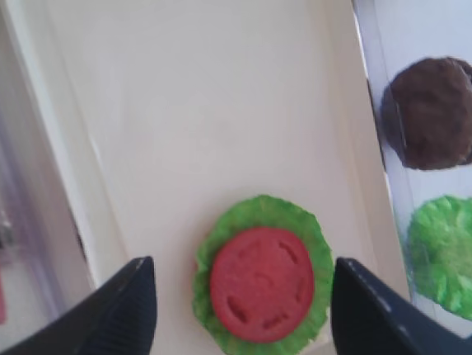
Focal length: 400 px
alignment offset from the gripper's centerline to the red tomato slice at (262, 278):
1.5 centimetres right and 9.9 centimetres down.
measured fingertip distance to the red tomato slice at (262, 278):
17.1 centimetres.
